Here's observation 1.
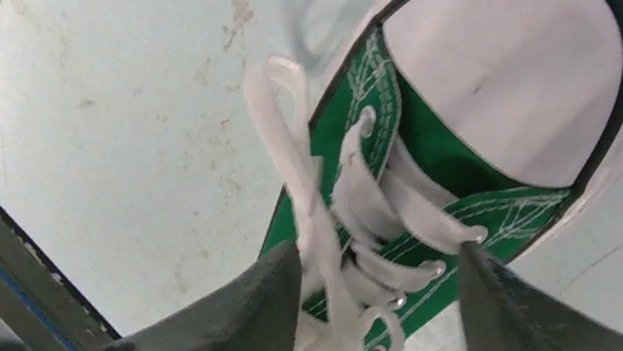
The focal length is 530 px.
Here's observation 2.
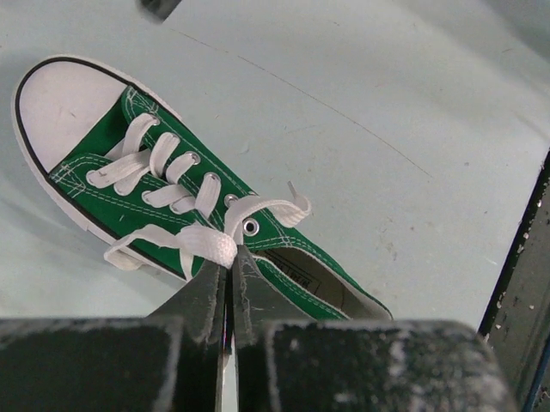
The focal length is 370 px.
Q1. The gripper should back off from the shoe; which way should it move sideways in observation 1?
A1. left

